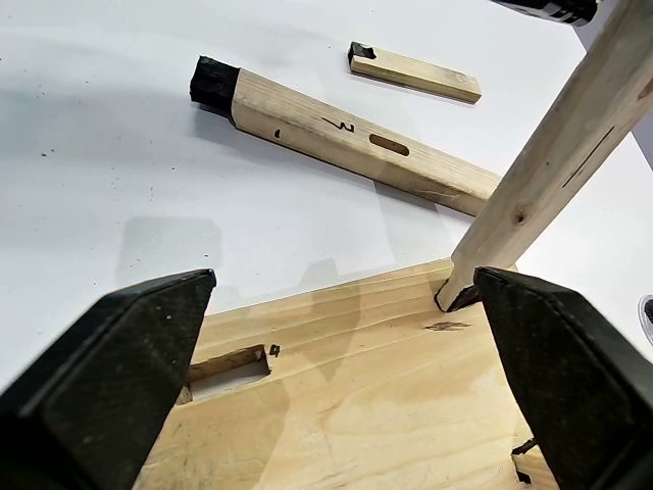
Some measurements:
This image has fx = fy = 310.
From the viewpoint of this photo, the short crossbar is 11.4 inches away.
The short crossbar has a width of 1.2 inches.
